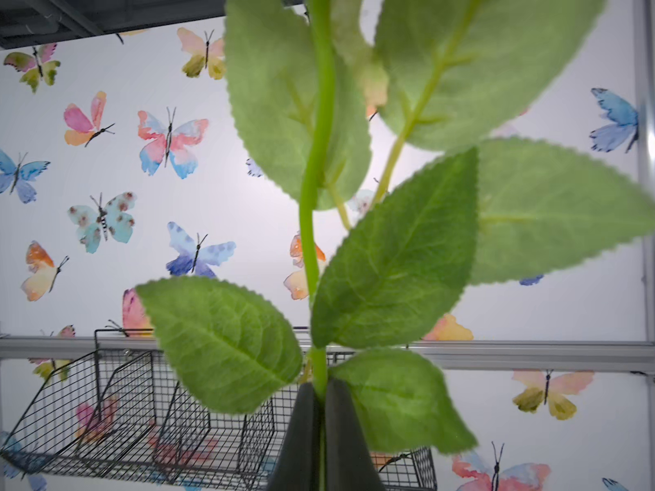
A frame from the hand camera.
depth of point 181,161 ... 50.0 centimeters
sensor-to-point 11,443 distance ... 53.3 centimeters
dist point 610,279 to point 591,147 ... 19.1 centimeters
point 591,424 depth from viewpoint ... 44.6 centimeters
point 610,279 range from camera ... 44.2 centimeters
deeper of point 591,147 and point 432,52 ... Point 591,147
